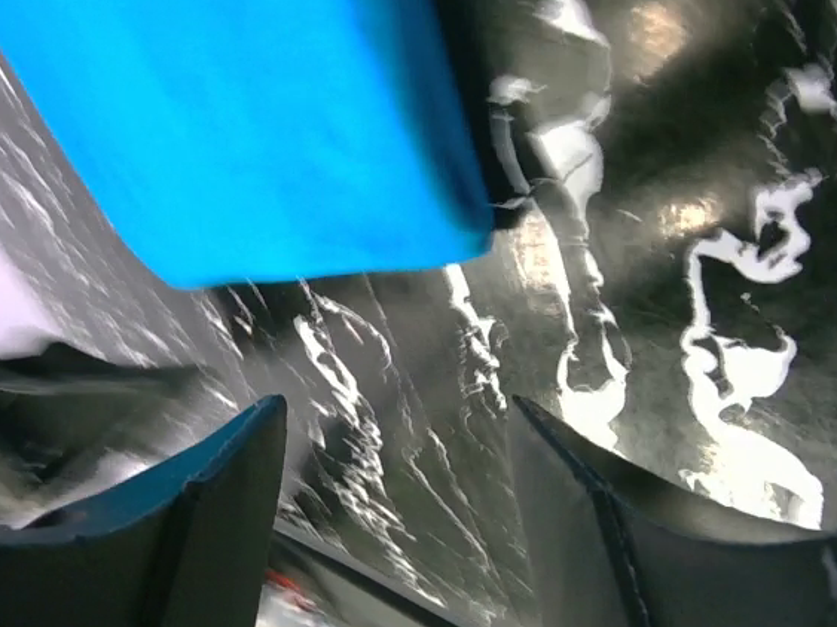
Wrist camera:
Q1. How far is the blue cloth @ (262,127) from the end of the gripper fingers?
[A] 2.4 cm
[B] 4.7 cm
[C] 9.2 cm
[D] 1.2 cm
A1. C

